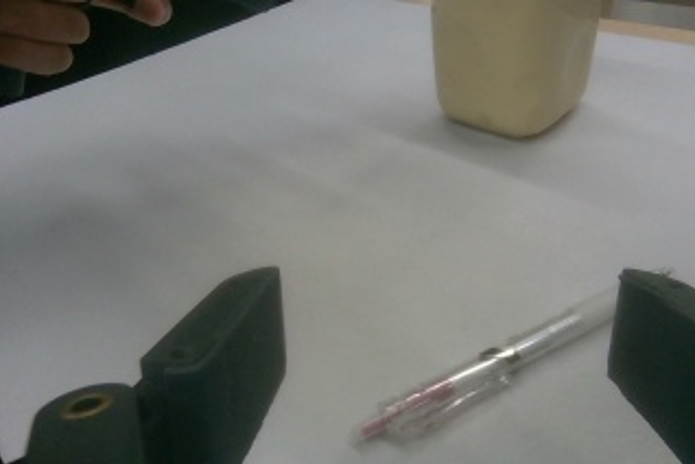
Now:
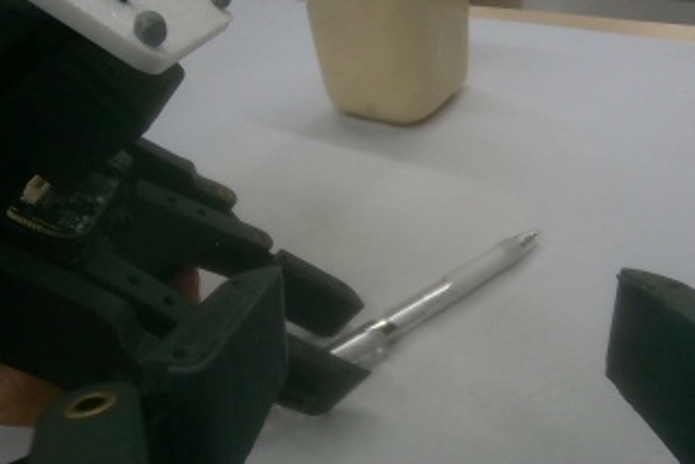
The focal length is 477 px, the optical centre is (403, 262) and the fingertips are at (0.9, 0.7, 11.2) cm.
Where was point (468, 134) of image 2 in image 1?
[585, 153]
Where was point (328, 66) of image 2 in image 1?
[444, 72]
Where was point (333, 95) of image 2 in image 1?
[444, 101]
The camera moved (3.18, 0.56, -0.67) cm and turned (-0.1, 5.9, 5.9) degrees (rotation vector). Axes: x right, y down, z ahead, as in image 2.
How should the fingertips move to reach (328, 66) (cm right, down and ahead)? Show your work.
Match in image 1: (444, 72)
Lens distortion: small
With the camera's turn undone = (444, 72) rotated by (0.1, -5.9, -5.9) degrees = (375, 71)
Shift in x = 375 - 328 = 47 px
Pixels from centre = 375 - 403 = -28 px
Depth = (focal length · move right - pixels from centre · move ahead) / shift = (477 · 3.18 - (-28) · (-0.67)) / 47 = (1516.86 - 18.76) / 47 = 1498.1 / 47 = 31.9 cm
Right of the camera = (x - centre x) · depth / focal length = (328 - 403) · 31.9 / 477 = -5.0 cm
Down from the camera = (y - centre y) · depth / focal length = (66 - 262) · 31.9 / 477 = -13.1 cm
Offset = (right, down, depth) - fingertips = (-5.0, -13.1, 31.9) - (0.9, 0.7, 11.2) = (-5.9, -13.8, 20.7) cm
Between the fingers? no
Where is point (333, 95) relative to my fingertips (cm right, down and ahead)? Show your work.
Match in image 1: (444, 101)
Lens distortion: small
With the camera's turn undone = (444, 101) rotated by (0.1, -5.9, -5.9) degrees = (378, 100)
Shift in x = 378 - 333 = 45 px
Pixels from centre = 378 - 403 = -25 px
Depth = (focal length · move right - pixels from centre · move ahead) / shift = (477 · 3.18 - (-25) · (-0.67)) / 45 = (1516.86 - 16.75) / 45 = 1500.11 / 45 = 33.3 cm
Right of the camera = (x - centre x) · depth / focal length = (333 - 403) · 33.3 / 477 = -4.9 cm
Down from the camera = (y - centre y) · depth / focal length = (95 - 262) · 33.3 / 477 = -11.7 cm
Offset = (right, down, depth) - fingertips = (-4.9, -11.7, 33.3) - (0.9, 0.7, 11.2) = (-5.8, -12.4, 22.1) cm
Between the fingers? no
